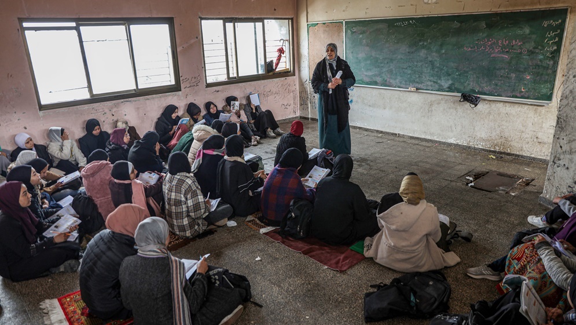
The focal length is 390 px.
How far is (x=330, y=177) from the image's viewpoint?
3.61 m

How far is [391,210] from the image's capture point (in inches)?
125

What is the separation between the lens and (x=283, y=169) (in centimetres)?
396

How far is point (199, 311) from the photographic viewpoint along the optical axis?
2.58 metres

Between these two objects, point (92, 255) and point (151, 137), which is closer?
point (92, 255)

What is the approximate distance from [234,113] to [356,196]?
5155mm

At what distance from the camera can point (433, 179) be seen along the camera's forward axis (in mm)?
5379

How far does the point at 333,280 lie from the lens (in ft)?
10.7

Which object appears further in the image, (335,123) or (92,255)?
(335,123)

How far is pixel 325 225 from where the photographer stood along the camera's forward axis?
142 inches

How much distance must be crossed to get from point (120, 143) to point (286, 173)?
330cm

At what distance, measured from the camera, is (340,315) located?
2.85 meters

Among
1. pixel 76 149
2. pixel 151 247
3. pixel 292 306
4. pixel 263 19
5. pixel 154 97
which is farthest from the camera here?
pixel 263 19

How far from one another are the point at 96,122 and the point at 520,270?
6.00 meters

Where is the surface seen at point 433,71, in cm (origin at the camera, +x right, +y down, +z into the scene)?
(254, -159, 679)

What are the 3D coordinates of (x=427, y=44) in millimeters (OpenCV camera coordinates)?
(2435, -2061, 6762)

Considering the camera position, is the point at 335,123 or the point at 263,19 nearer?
the point at 335,123

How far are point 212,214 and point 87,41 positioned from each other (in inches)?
163

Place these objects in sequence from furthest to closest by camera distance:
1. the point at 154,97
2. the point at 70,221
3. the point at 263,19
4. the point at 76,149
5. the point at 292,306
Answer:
the point at 263,19 > the point at 154,97 > the point at 76,149 > the point at 70,221 > the point at 292,306

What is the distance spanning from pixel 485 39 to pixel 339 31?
3018 millimetres

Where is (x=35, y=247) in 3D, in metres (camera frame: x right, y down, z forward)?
(-2.18, 0.73, 3.33)

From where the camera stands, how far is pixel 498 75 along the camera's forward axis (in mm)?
6035

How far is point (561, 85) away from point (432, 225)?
154 inches
